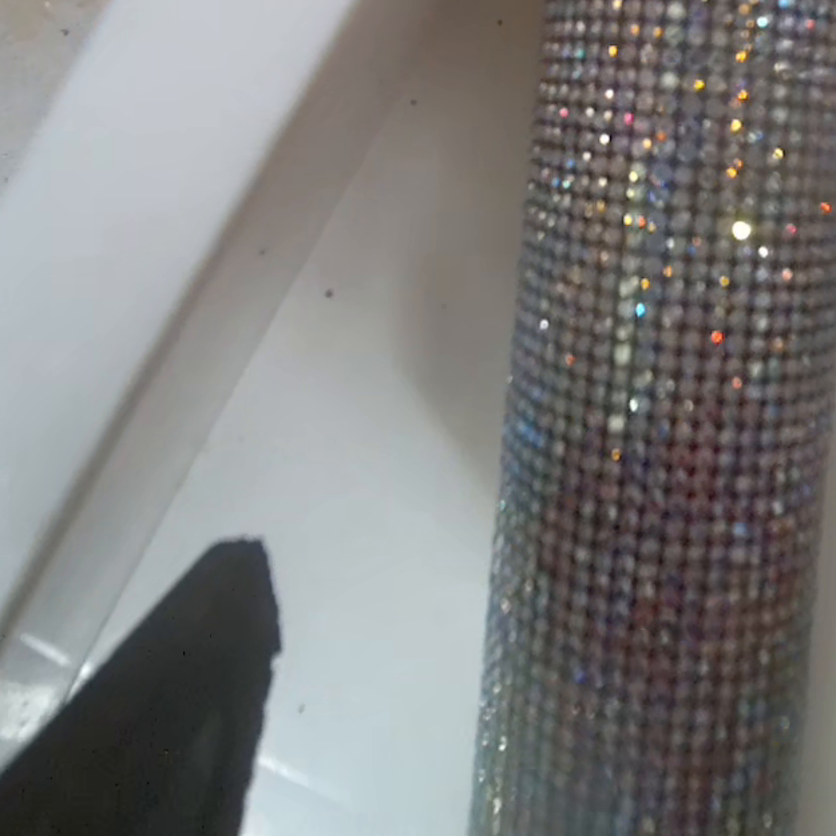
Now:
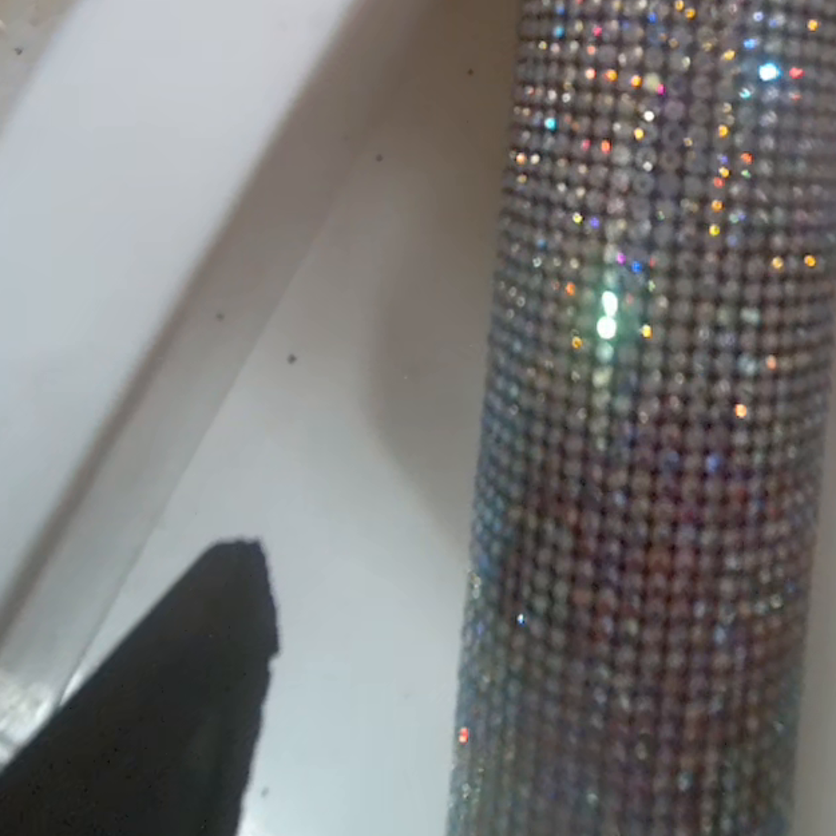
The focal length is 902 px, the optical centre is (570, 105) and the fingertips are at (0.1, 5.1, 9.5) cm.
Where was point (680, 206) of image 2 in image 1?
[700, 133]
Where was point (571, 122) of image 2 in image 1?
[599, 51]
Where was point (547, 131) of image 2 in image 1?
[576, 61]
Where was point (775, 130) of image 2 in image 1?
[790, 55]
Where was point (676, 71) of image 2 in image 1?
[697, 1]
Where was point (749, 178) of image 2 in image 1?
[766, 103]
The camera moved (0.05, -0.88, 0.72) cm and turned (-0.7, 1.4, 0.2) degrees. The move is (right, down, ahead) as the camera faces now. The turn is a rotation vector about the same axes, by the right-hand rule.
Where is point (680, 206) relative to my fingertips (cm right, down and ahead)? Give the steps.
Match in image 1: (700, 133)
Lens distortion: small
With the camera's turn undone = (700, 133) rotated by (0.7, -1.4, -0.2) degrees = (678, 121)
Disparity in y = 121 - 206 = -85 px
Pixels from centre = 121 - 105 = 16 px
Depth = (focal length * move down - pixels from centre * move ahead) / disparity = (902 * (-0.88) - 16 * 0.72) / (-85) = (-793.76 - 11.52) / (-85) = -805.28 / (-85) = 9.5 cm
Right of the camera = (x - centre x) * depth / focal length = (680 - 570) * 9.5 / 902 = 1.2 cm
Down from the camera = (y - centre y) * depth / focal length = (206 - 105) * 9.5 / 902 = 1.1 cm
Offset = (right, down, depth) - fingertips = (1.2, 1.1, 9.5) - (0.1, 5.1, 9.5) = (1.1, -4.0, 0.0) cm
Is that point where the fingertips would close? no
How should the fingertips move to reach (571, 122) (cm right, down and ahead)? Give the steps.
Match in image 1: (599, 51)
Lens distortion: small
With the camera's turn undone = (599, 51) rotated by (0.7, -1.4, -0.2) degrees = (577, 40)
Disparity in y = 40 - 122 = -82 px
Pixels from centre = 40 - 105 = -65 px
Depth = (focal length * move down - pixels from centre * move ahead) / disparity = (902 * (-0.88) - (-65) * 0.72) / (-82) = (-793.76 - (-46.8)) / (-82) = -746.96 / (-82) = 9.1 cm
Right of the camera = (x - centre x) * depth / focal length = (571 - 570) * 9.1 / 902 = 0.0 cm
Down from the camera = (y - centre y) * depth / focal length = (122 - 105) * 9.1 / 902 = 0.2 cm
Offset = (right, down, depth) - fingertips = (0.0, 0.2, 9.1) - (0.1, 5.1, 9.5) = (-0.1, -4.9, -0.4) cm
Is that point where the fingertips would close? no
